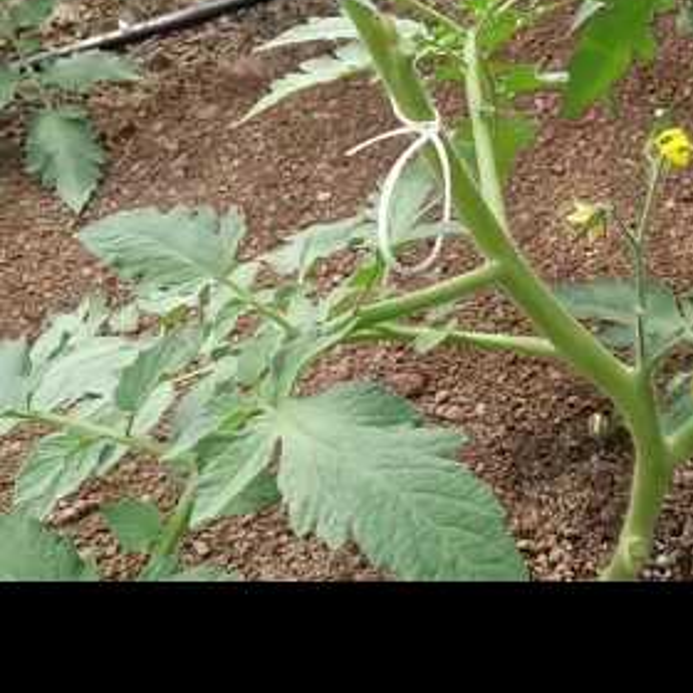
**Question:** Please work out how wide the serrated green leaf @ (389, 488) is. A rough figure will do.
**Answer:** I'd say 6 cm.

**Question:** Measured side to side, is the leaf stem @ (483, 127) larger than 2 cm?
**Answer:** No.

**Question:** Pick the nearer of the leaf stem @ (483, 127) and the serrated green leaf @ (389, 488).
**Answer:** The closer one is the serrated green leaf.

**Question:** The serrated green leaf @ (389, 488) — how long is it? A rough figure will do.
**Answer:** Roughly 12 cm.

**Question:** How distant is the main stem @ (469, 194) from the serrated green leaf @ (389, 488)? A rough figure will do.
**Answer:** I'd say 16 cm.

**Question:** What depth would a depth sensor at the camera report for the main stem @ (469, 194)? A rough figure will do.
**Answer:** Roughly 91 cm from the viewpoint.

